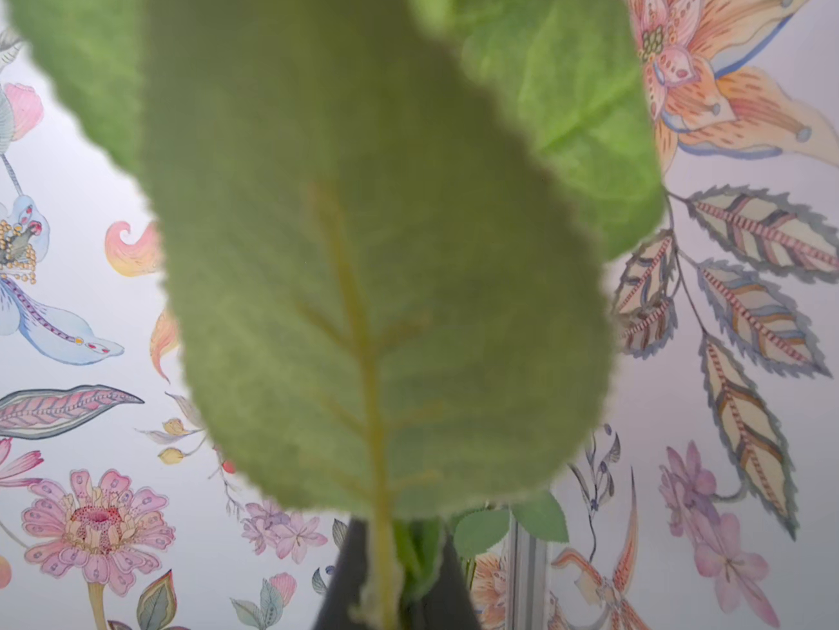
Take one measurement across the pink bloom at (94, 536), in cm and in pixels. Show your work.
True size ≈ 12.0 cm
Opposite edges: (83, 574), (114, 471)
Size in the image = sqrt((114 - 83)^2 + (574 - 471)^2) = 108 px
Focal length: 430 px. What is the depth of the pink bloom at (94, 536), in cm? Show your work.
Depth = focal length * true size / size in the image = 430 * 12.0 / 108 = 47.8 cm
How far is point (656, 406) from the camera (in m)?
0.331
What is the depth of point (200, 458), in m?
0.469
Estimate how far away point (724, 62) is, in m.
0.264
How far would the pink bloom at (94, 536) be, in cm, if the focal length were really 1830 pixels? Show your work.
Depth = focal length * true size / size in the image = 1830 * 12.0 / 108 = 203.3 cm
